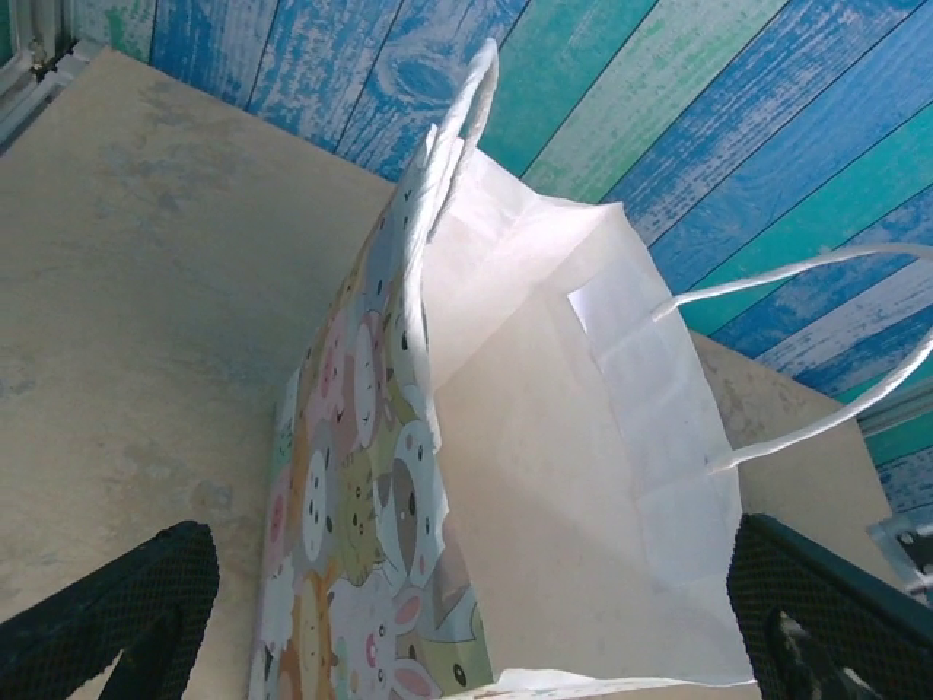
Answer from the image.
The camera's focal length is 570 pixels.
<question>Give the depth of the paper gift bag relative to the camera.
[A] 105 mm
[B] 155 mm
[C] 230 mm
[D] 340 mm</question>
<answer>D</answer>
